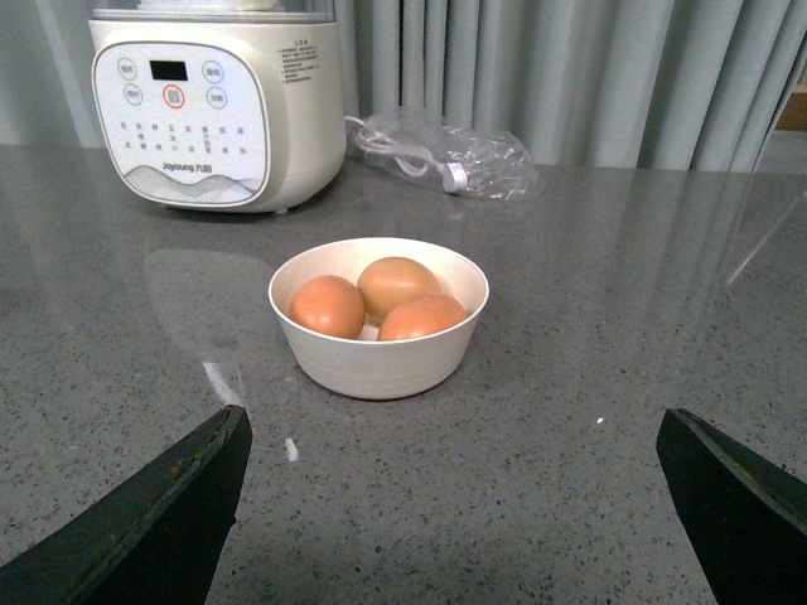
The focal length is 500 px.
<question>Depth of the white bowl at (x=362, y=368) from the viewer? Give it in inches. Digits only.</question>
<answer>9.5</answer>
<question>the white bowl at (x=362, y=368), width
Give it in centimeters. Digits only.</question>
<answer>9.7</answer>
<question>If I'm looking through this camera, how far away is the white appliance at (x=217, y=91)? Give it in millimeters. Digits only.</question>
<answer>399</answer>
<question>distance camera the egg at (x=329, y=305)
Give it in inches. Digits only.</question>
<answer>10.6</answer>
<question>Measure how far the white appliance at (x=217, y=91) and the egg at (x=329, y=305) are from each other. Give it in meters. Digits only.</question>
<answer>0.242</answer>
